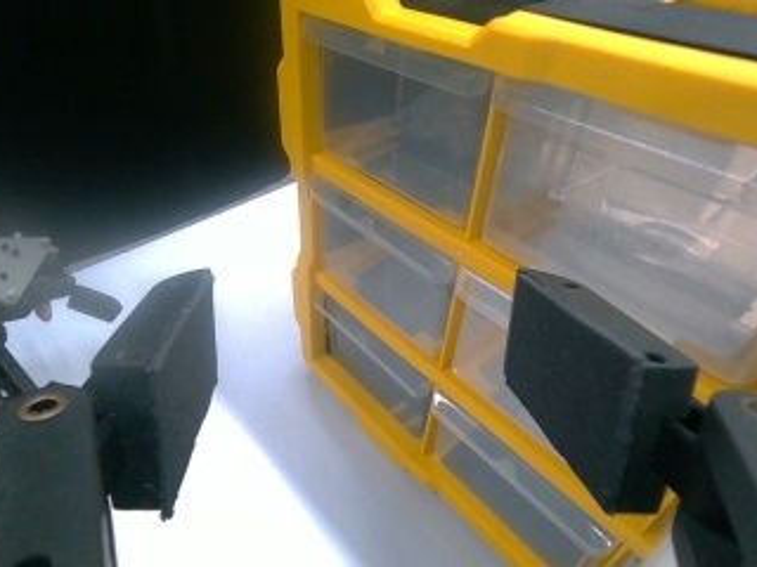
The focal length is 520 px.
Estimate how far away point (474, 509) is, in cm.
34.1
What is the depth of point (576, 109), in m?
0.174
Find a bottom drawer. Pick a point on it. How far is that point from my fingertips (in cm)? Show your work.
Where the fingertips would meet: at (354, 312), depth ≈ 11.2 cm
Bottom drawer: at (358, 346), depth ≈ 39.4 cm
Ahead = object depth − fingertip depth = 39.4 − 11.2 = 28.2 cm
Right of the fingertips ≈ 2.6 cm
Down from the fingertips ≈ 4.2 cm
Straight-line distance = √(ahead² + right² + down²) = √(28.2² + 2.6² + 4.2²) = 28.6 cm
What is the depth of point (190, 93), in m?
0.579
